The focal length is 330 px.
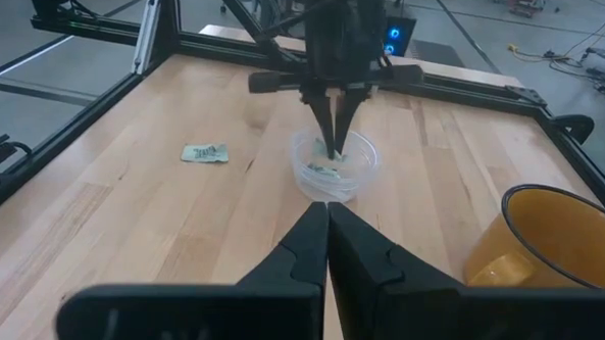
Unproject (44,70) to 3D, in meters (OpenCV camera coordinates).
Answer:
(-1.713, -0.657, 2.127)

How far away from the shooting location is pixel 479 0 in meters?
4.842

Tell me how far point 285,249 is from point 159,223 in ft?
1.003

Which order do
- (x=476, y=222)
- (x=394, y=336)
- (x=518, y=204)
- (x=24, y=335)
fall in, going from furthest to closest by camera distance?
(x=476, y=222) → (x=518, y=204) → (x=24, y=335) → (x=394, y=336)

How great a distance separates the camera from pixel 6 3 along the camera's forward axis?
114.12 inches

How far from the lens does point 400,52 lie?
2659 millimetres

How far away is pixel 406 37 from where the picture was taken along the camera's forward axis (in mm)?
2580

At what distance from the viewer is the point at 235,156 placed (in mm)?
435

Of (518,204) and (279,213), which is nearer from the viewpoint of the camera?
(518,204)

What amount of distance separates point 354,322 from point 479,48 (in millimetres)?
4230

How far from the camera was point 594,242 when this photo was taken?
0.302m

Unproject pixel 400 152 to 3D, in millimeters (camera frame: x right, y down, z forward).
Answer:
(144, -26, 494)

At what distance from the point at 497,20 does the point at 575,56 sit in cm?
119.4

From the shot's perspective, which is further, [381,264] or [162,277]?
[162,277]

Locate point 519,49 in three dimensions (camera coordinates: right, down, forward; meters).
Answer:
(2.413, -1.339, 3.728)

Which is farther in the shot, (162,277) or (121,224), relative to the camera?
(121,224)

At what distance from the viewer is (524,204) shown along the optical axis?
0.316m

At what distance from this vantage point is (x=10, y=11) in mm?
2771

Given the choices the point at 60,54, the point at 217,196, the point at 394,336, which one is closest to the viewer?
the point at 394,336

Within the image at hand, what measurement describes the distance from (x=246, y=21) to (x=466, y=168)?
1.508 feet

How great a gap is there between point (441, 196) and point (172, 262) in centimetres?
32.9

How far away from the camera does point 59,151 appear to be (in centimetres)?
39.7

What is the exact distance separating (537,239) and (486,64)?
3.520 meters
